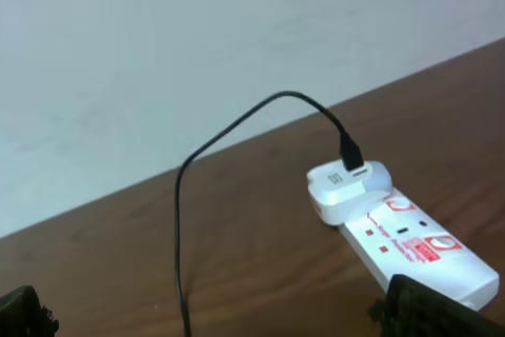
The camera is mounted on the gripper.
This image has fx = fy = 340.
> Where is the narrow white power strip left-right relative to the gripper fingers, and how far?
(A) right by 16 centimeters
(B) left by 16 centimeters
A
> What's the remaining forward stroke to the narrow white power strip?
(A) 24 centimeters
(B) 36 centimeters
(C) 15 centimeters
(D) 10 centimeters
C
